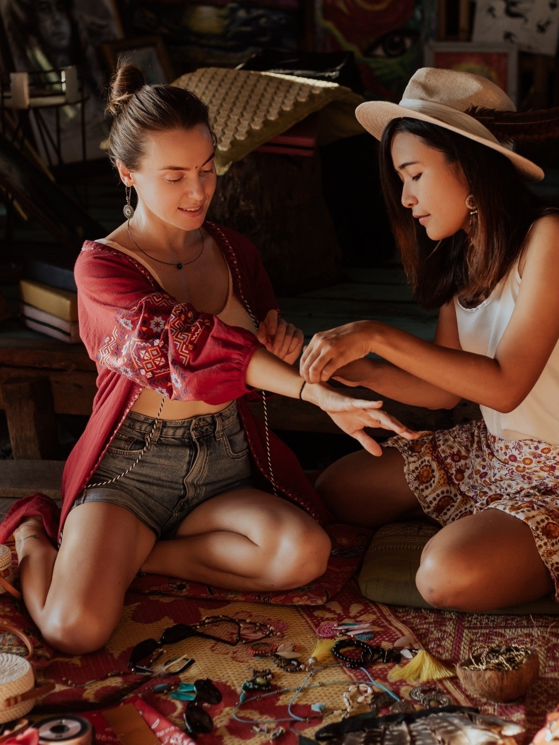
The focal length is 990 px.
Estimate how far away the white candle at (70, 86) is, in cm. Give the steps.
Edge pixels: (68, 66), (72, 103)
Physical size ≈ 21.6 cm
Size in pixels = √((72 - 68)² + (103 - 66)²) = 37 px
Distance = focal length × physical size / size in pixels = 990 × 21.6 / 37 = 577.9 cm
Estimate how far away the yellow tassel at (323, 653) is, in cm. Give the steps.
Edge pixels: (308, 658), (332, 658)
Physical size ≈ 5.7 cm
Size in pixels = 332 - 308 = 24 px
Distance = focal length × physical size / size in pixels = 990 × 5.7 / 24 = 235.1 cm
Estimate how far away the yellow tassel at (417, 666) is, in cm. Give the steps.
Edge pixels: (388, 680), (450, 669)
Physical size ≈ 14.3 cm
Size in pixels = √((450 - 388)² + (680 - 669)²) = 63 px
Distance = focal length × physical size / size in pixels = 990 × 14.3 / 63 = 224.7 cm
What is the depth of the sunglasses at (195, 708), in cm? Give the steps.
Edge pixels: (185, 683), (208, 732)
Physical size ≈ 11.9 cm
Size in pixels = √((208 - 185)² + (732 - 683)²) = 54 px
Distance = focal length × physical size / size in pixels = 990 × 11.9 / 54 = 218.2 cm
